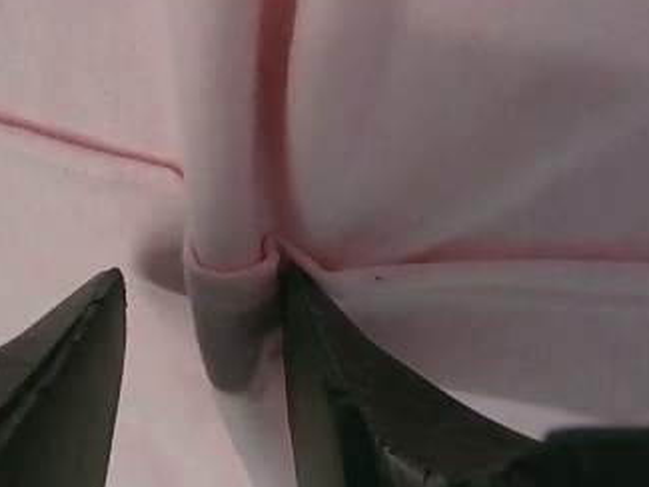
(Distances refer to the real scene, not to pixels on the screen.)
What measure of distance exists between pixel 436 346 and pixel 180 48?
0.071m

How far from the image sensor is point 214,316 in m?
0.148

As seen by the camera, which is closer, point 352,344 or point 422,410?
point 422,410

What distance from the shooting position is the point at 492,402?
154 millimetres

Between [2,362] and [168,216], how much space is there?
0.054m

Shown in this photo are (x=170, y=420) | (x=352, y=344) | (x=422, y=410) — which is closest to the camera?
(x=422, y=410)

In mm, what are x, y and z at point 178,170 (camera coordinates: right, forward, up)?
(-26, 140, 13)

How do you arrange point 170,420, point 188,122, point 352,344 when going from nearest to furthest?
point 352,344 < point 188,122 < point 170,420

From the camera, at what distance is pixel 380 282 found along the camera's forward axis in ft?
0.466

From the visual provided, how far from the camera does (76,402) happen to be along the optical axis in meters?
0.104

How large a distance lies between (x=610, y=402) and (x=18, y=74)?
4.73 inches

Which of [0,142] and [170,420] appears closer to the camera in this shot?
[0,142]

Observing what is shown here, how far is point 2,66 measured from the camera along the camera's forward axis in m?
0.134

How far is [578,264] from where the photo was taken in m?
0.131

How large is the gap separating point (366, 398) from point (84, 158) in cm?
7.8

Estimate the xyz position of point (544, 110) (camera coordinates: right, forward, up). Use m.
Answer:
(0.031, 0.116, 0.019)

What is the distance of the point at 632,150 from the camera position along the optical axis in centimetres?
11.7

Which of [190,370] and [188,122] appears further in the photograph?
[190,370]

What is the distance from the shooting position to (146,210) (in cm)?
14.6

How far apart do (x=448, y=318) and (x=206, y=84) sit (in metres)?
0.059

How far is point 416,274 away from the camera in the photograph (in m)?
0.139

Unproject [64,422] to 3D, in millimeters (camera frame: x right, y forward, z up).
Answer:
(-33, 97, -22)

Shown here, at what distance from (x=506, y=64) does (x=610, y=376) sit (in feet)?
0.200
